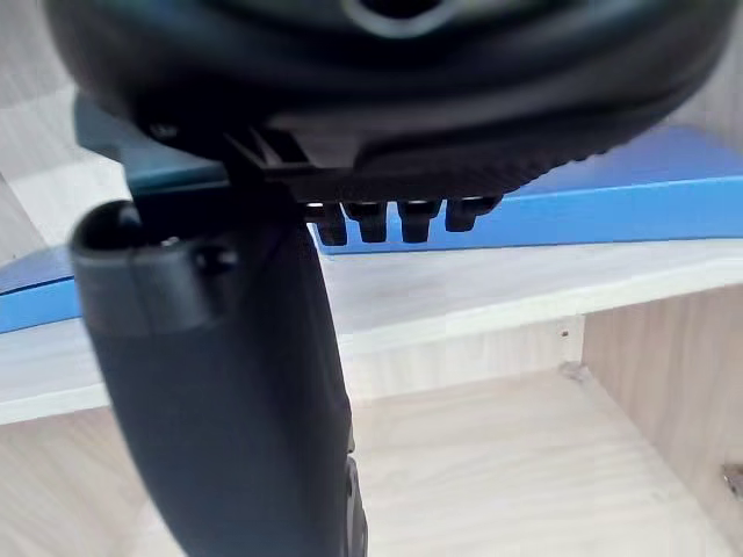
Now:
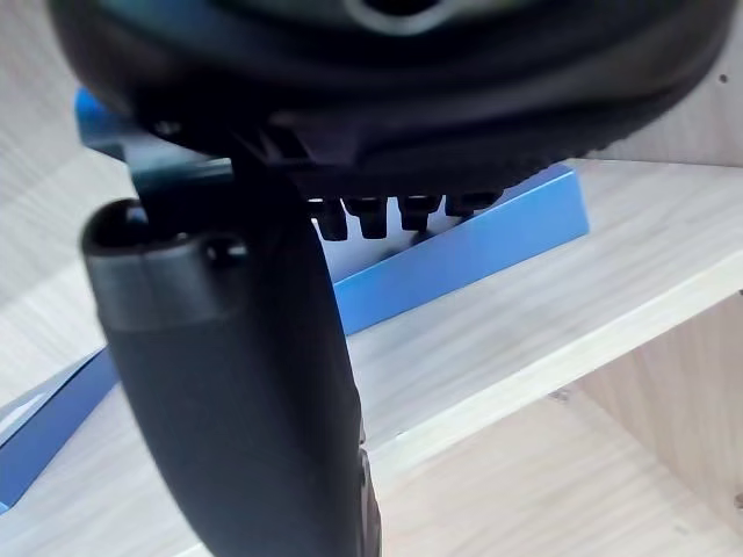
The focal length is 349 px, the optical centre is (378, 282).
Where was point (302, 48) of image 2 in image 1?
on the gripper
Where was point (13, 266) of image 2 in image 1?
hidden
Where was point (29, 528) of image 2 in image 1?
hidden
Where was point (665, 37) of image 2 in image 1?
on the gripper
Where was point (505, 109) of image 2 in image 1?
on the gripper
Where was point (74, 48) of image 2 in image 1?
on the gripper
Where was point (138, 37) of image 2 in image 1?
on the gripper
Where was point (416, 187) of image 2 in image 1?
on the gripper
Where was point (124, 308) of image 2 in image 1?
on the gripper
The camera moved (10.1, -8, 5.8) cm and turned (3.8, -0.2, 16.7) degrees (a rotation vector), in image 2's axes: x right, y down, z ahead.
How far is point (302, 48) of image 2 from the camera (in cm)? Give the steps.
Match in image 1: it moves with the camera, so can't triangulate
Depth by eye ≈ 4.2 cm
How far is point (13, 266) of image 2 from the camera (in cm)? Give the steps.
Match in image 1: hidden, so can't triangulate
Depth by eye ≈ 37.3 cm
